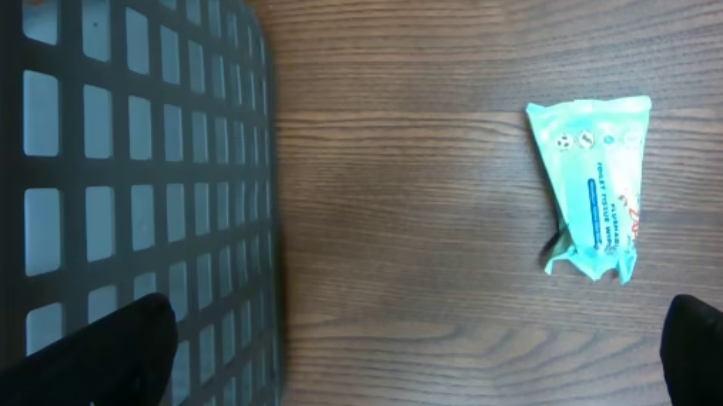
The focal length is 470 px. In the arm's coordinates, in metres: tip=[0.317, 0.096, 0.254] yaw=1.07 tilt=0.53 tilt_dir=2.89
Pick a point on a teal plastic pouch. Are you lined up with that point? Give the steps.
Teal plastic pouch: at (588, 131)
Going straight down, the gripper lands at: (460, 221)
Gap right in the picture: about 0.091 m
Gap up in the picture: about 0.067 m
Picture right, in the arm's axes = (cos(yaw), sin(yaw)) = (cos(1.07), sin(1.07)) = (0.480, 0.877)
Picture up, in the arm's axes = (-sin(yaw), cos(yaw)) = (-0.877, 0.480)
Move = gap right * picture right + gap up * picture up = 0.091 * (0.480, 0.877) + 0.067 * (-0.877, 0.480) = (-0.015, 0.112) m
Target = tip + move = (0.317, 0.096) + (-0.015, 0.112) = (0.302, 0.208) m
Distance to move = sqrt((-0.015)^2 + 0.112^2) = 0.113 m
Lined up (within 0.02 m)? 0.113 >= 0.02, so no
